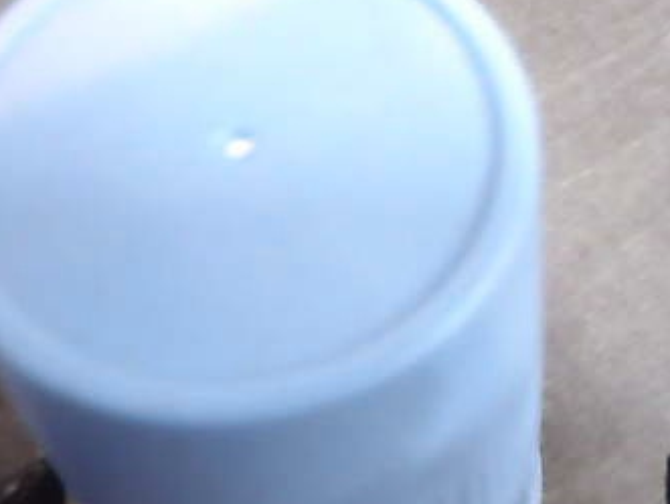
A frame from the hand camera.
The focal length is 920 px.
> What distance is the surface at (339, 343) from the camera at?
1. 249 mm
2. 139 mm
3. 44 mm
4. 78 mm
4.
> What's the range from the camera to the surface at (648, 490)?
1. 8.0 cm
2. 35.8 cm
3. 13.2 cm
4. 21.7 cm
4.
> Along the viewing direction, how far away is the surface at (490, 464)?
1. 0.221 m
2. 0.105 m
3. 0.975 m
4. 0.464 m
2.
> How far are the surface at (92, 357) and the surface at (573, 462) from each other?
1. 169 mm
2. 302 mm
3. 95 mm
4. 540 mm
1.
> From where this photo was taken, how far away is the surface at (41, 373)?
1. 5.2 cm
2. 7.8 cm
2.
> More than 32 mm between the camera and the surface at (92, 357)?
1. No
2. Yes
2.
